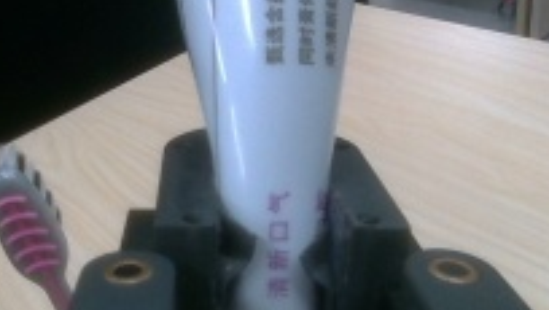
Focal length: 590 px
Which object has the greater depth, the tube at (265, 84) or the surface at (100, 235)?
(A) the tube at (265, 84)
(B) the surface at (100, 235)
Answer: (B) the surface at (100, 235)
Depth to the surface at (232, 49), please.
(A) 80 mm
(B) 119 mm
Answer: (A) 80 mm
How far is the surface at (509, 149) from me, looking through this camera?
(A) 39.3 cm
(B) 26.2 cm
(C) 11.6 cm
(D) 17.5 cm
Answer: (A) 39.3 cm
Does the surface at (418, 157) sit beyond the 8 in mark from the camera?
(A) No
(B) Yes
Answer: (B) Yes
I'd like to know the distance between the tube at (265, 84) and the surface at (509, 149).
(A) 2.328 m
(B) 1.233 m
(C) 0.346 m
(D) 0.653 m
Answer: (C) 0.346 m
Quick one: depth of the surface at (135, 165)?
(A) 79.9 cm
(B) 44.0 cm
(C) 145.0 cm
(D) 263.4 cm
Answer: (B) 44.0 cm
